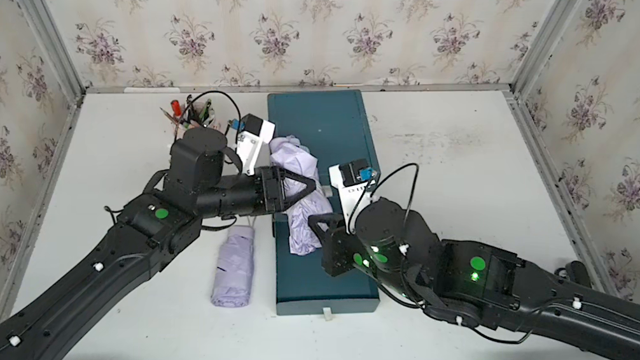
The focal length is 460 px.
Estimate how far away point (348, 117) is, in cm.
87.9
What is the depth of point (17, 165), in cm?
100.6
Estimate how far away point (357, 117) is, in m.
0.877
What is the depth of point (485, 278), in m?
0.481
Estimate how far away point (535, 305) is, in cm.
45.6
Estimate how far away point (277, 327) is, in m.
0.852
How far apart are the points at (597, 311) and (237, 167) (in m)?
0.408
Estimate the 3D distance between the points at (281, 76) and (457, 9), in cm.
46.5
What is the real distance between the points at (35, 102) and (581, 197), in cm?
127.4
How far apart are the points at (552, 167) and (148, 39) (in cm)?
104.4
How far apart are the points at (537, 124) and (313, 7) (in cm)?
66.2
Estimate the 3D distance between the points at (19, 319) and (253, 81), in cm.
89.5
